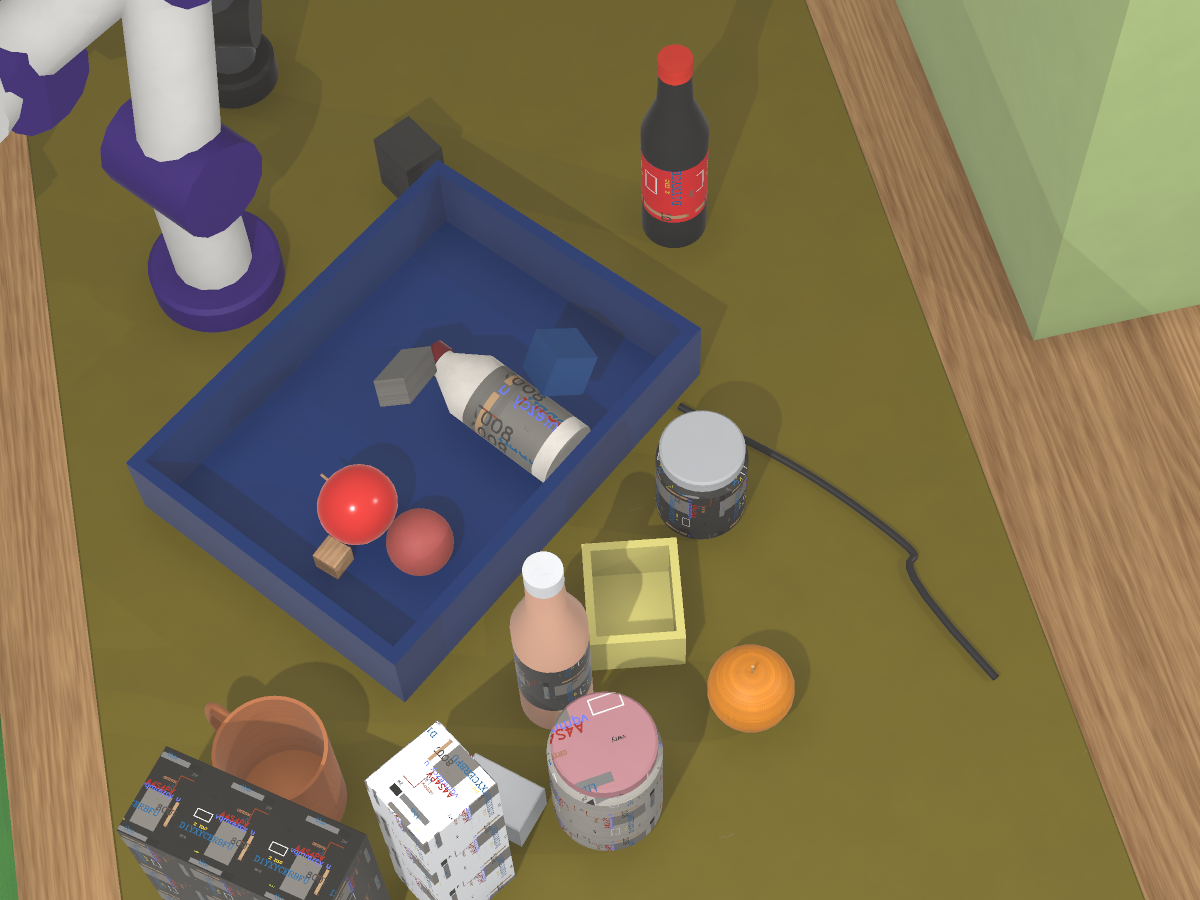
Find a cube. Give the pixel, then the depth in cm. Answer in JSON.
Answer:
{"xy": [559, 362], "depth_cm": 175.4}

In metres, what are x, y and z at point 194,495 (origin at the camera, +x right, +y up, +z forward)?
(-0.352, -0.039, 1.807)

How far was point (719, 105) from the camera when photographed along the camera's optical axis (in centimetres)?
201.0

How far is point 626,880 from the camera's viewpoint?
64.14 inches

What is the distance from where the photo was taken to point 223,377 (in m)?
1.782

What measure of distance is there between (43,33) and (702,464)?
2.051 ft

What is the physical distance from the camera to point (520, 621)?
61.61 inches

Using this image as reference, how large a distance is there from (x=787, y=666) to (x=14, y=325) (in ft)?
4.880

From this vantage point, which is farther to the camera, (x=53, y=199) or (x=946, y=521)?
(x=53, y=199)

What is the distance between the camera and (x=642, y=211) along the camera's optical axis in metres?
1.918

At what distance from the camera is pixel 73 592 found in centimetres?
257.5

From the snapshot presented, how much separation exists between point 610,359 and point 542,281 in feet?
0.340

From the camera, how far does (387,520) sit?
1.729m

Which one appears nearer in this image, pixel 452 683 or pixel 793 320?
pixel 452 683

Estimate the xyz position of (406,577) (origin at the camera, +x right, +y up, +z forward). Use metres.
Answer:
(-0.164, -0.108, 1.762)

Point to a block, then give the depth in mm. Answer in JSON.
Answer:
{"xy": [405, 155], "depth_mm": 1907}

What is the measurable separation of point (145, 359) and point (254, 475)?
0.541 feet

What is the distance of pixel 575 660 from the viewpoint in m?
1.592
